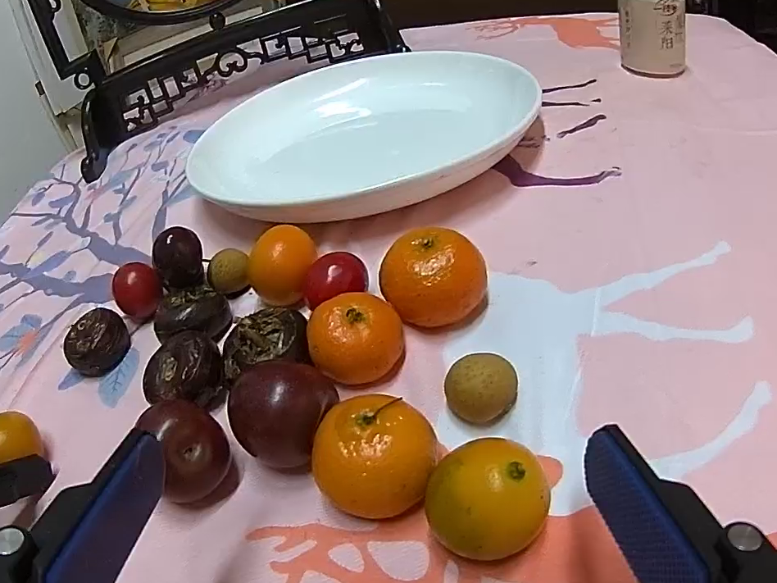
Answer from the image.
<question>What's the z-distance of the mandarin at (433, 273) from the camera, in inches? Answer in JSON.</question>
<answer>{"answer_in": 7.9}</answer>
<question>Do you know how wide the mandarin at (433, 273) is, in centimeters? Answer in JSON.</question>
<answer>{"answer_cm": 4.2}</answer>
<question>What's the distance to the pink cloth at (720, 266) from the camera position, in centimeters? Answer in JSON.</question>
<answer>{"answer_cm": 19.6}</answer>
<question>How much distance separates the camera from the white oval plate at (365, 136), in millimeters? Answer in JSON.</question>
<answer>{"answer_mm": 371}</answer>
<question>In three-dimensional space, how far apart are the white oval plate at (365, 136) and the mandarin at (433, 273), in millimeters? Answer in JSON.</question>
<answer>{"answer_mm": 204}</answer>
